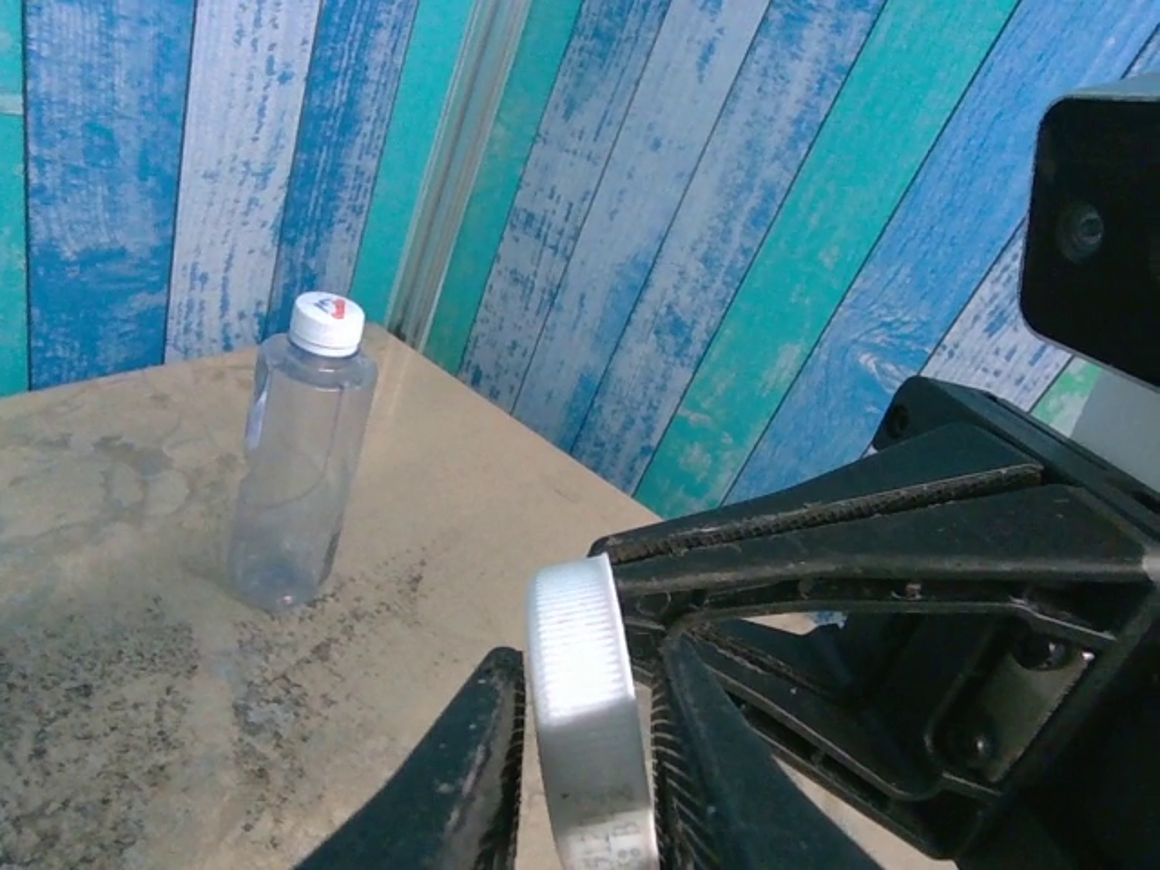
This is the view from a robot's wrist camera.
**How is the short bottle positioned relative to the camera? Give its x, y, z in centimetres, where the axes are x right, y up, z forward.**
(-12.6, 2.8, 32.9)

